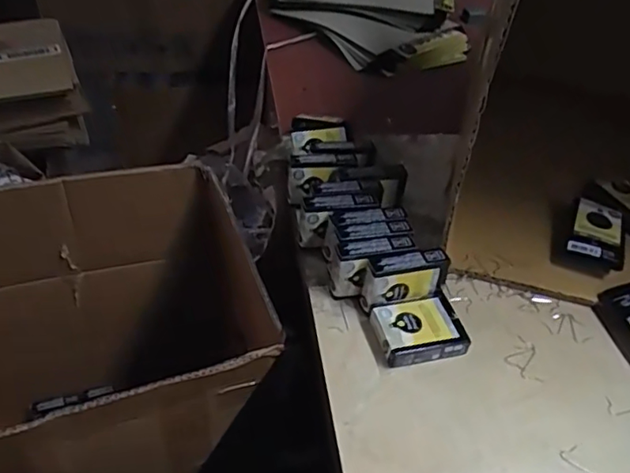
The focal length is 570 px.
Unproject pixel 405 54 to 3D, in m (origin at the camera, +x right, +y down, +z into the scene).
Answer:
(0.146, -0.296, 0.926)

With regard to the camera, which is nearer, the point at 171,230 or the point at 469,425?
the point at 469,425

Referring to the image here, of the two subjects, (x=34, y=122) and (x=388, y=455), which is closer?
(x=388, y=455)

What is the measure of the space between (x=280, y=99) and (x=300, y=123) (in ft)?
1.17

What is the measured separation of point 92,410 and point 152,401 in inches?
1.97

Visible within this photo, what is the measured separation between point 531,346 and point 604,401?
0.230 feet

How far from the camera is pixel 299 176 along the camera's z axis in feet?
1.95

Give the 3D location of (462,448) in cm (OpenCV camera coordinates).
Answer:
(11.1, 15.9, 42.6)

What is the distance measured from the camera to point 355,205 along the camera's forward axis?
0.55 metres

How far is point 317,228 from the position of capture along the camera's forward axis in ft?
1.82

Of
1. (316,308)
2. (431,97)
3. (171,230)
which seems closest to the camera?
(316,308)

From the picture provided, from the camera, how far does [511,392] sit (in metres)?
0.47

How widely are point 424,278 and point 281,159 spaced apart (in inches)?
10.48

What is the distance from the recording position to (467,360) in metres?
0.49

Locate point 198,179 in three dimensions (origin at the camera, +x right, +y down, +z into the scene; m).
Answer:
(-0.155, -0.075, 0.757)

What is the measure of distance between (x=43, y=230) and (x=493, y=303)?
1.847 ft

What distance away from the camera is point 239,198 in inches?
41.37

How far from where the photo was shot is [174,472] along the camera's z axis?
0.60 meters

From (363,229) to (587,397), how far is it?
0.23m

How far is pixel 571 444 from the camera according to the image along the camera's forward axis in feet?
1.43

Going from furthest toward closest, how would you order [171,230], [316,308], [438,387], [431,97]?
[431,97] > [171,230] > [316,308] > [438,387]

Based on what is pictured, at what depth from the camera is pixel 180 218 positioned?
31.23 inches

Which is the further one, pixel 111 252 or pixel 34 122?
pixel 34 122
